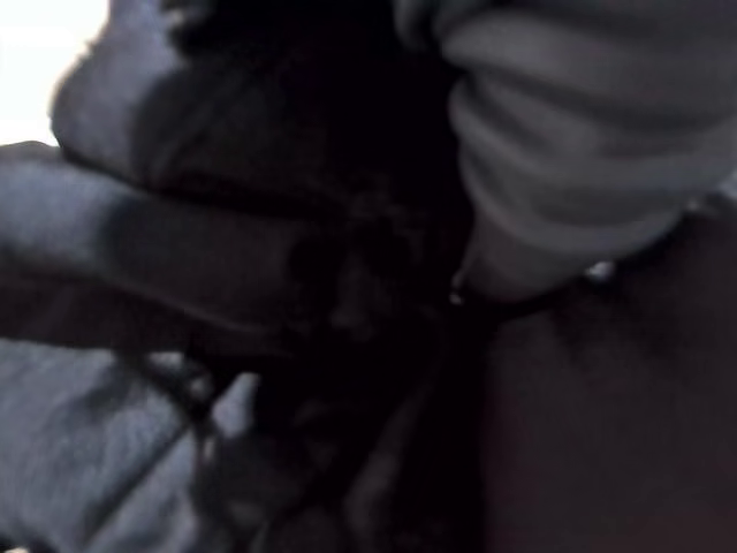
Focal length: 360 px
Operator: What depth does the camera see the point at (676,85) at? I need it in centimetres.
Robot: 6.6 centimetres
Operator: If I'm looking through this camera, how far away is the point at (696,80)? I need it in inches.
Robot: 2.6 inches
